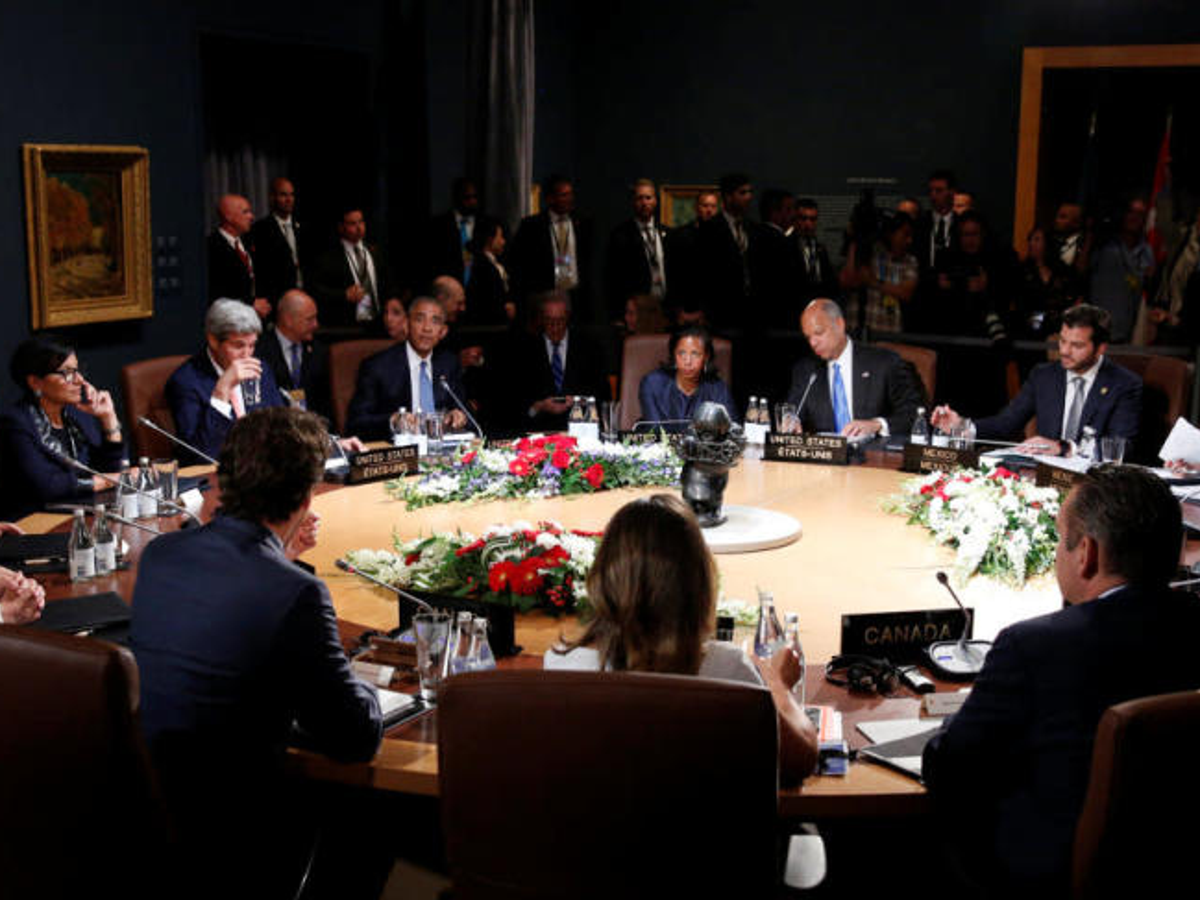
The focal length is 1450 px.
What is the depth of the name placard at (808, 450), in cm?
520.7
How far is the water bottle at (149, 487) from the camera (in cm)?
415.2
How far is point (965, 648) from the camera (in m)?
2.934
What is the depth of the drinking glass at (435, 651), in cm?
278.7
